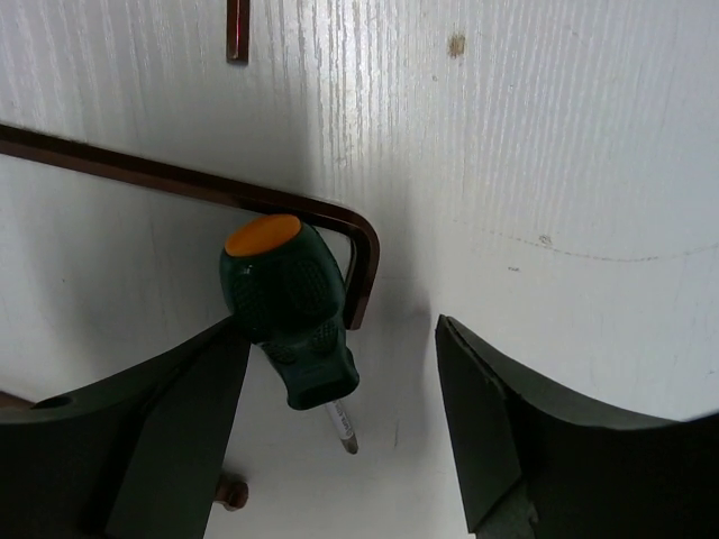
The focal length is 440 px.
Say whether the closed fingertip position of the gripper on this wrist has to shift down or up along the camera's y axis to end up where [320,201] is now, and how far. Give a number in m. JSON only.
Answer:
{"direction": "up", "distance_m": 0.040}

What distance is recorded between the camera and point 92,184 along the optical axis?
0.128 metres

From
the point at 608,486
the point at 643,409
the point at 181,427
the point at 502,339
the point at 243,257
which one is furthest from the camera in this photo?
the point at 643,409

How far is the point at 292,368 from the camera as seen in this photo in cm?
13.3

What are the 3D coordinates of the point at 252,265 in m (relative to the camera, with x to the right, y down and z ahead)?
(-0.028, -0.003, 0.115)

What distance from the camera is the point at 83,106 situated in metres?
0.120

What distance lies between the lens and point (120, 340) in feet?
0.477

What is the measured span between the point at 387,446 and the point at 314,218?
0.328 feet

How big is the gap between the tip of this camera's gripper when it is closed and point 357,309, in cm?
0.9

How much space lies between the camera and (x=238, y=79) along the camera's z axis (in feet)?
0.409

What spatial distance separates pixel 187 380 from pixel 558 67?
14.1 cm

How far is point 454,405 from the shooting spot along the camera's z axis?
0.122 meters

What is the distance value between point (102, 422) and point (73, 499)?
0.034ft

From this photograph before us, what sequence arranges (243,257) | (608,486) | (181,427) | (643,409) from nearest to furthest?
(608,486) < (181,427) < (243,257) < (643,409)

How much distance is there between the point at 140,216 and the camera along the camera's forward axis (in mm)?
133

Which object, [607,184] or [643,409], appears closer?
[607,184]

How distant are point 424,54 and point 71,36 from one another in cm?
9.7

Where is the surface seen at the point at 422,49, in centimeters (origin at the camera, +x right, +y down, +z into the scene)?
(1.9, -6.7, 13.0)

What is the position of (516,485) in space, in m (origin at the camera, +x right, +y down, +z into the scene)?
(0.027, 0.036, 0.074)

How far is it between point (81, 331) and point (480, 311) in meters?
0.138

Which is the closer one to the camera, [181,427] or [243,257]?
[181,427]

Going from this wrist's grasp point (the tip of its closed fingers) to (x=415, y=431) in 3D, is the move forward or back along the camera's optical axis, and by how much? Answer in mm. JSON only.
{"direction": "forward", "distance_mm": 30}

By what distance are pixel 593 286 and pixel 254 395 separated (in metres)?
0.136

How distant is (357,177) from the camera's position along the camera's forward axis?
5.51 inches

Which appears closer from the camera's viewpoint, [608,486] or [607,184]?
[608,486]

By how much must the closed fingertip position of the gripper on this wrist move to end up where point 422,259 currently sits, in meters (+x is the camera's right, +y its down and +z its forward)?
(0.028, -0.022, 0.004)

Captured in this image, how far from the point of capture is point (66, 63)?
117 millimetres
